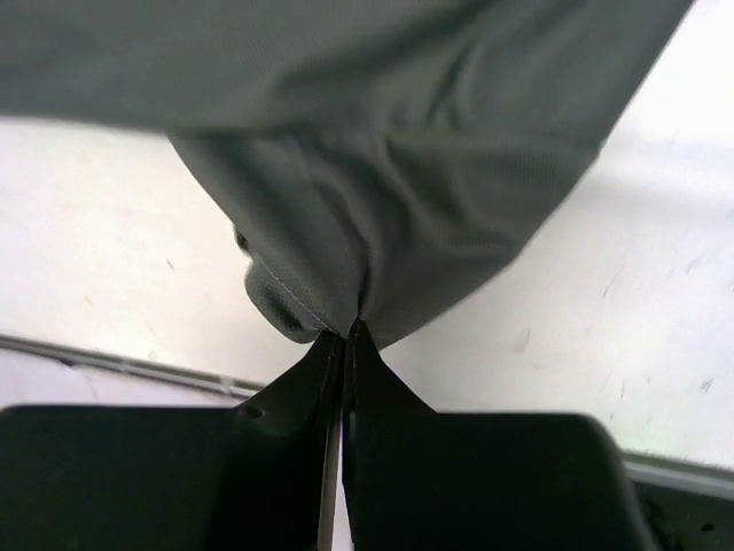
Where in the image can you see the cloth?
(379, 230)
What distance is there between the point at (404, 134) and the point at (716, 341)?
17.2 cm
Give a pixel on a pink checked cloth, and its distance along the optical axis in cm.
pink checked cloth not visible
